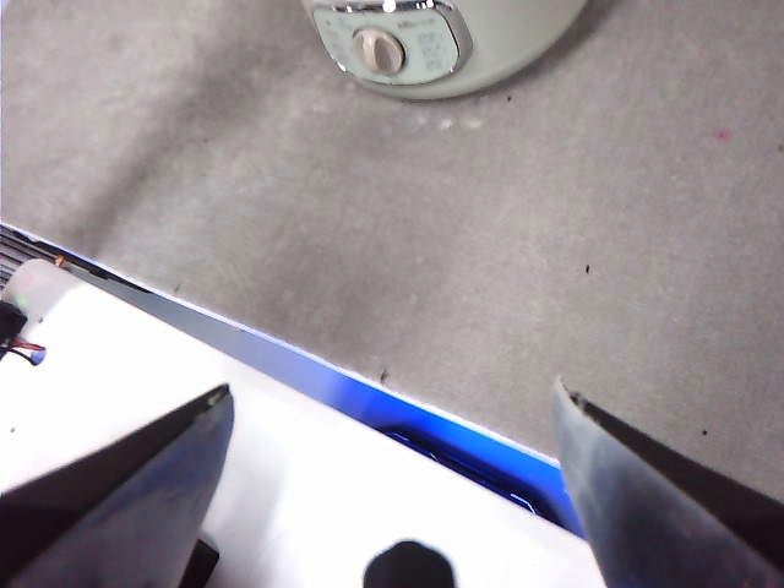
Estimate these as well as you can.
Prompt: Could a parallel gripper set to 2 cm close around the knob?
Response: no

